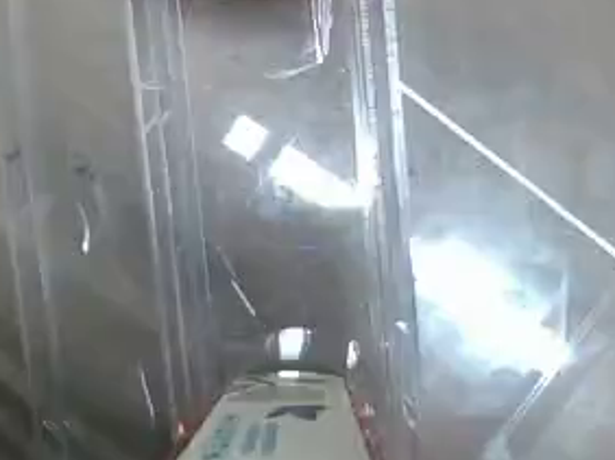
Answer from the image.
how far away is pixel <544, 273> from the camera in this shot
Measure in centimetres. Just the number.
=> 37.0
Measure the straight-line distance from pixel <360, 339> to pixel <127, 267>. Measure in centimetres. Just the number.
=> 10.8
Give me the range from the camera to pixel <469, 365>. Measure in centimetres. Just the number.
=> 37.1
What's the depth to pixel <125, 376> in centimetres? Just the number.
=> 37.4
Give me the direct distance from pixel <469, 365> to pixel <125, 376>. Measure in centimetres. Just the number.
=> 15.4
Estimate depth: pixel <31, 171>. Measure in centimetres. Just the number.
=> 37.5
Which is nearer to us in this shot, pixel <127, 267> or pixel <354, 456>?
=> pixel <354, 456>
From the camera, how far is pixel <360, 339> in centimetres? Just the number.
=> 37.1
